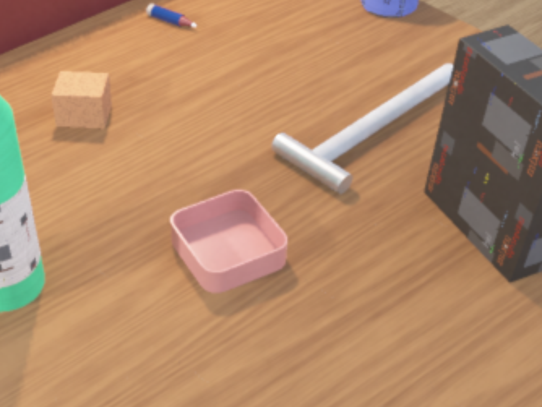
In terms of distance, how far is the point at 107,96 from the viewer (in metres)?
1.160

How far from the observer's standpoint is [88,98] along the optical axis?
1118mm

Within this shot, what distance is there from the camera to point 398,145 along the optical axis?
1153mm

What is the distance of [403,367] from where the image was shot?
897 millimetres

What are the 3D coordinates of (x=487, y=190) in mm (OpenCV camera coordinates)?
(227, -14, 973)

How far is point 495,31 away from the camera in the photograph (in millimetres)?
949

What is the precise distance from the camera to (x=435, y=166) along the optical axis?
3.438 ft

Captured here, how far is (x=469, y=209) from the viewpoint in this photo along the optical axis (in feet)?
3.323

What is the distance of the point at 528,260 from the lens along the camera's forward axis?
97.2cm

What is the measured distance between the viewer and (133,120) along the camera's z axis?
1169 millimetres
